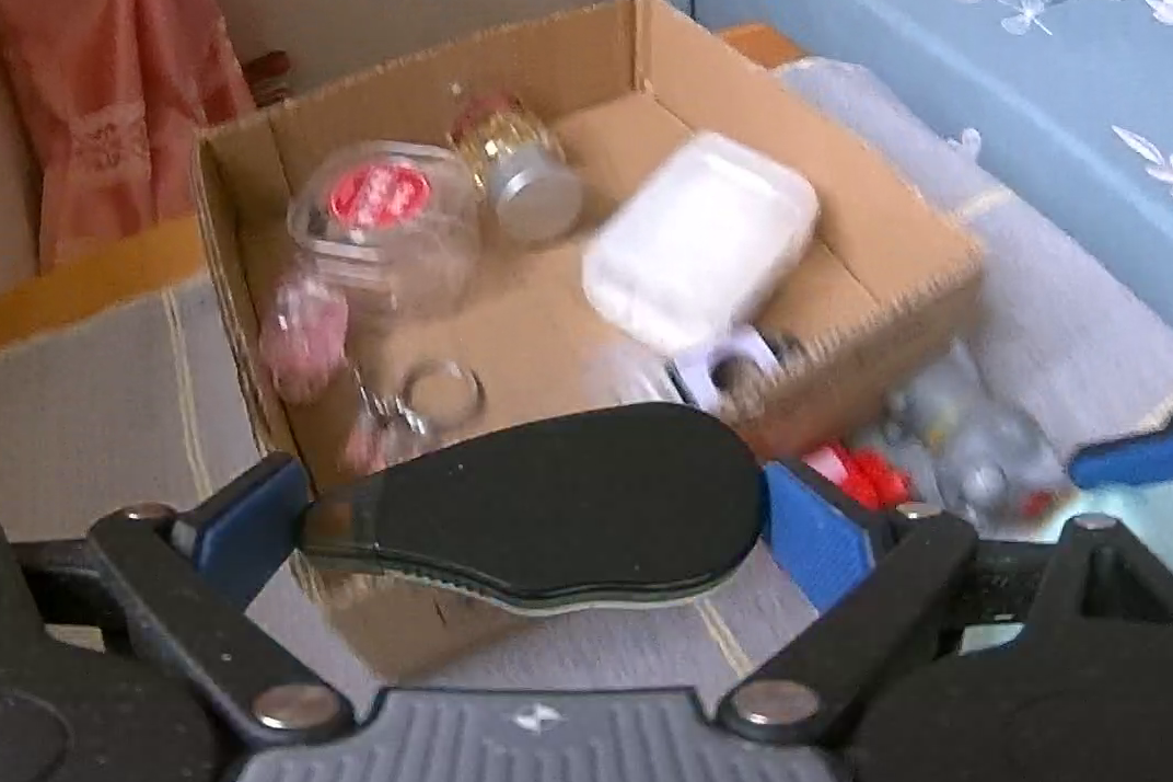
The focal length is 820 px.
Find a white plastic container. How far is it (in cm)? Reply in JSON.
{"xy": [699, 239], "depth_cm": 30.2}
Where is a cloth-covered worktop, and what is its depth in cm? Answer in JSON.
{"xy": [86, 403], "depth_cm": 32.9}
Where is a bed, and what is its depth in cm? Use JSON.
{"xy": [1093, 64], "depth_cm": 70.3}
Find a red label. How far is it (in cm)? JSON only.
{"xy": [378, 193], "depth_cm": 34.0}
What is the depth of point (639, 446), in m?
0.141
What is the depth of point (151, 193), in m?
0.748
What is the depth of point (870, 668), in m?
0.063
